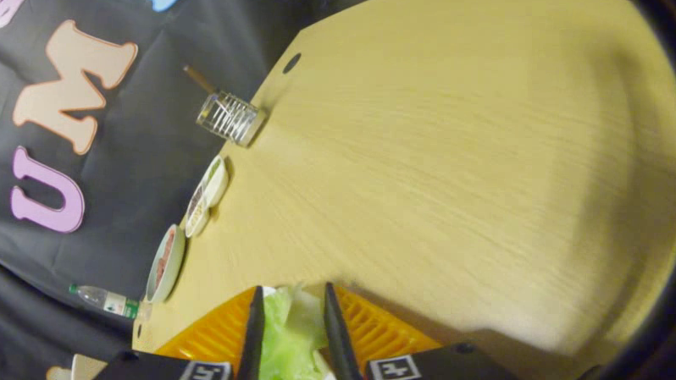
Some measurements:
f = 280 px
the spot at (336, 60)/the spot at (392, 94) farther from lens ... the spot at (336, 60)
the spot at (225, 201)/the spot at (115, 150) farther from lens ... the spot at (115, 150)
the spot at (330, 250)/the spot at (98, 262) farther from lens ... the spot at (98, 262)
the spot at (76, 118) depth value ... 19 inches
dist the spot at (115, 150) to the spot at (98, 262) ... 19 inches
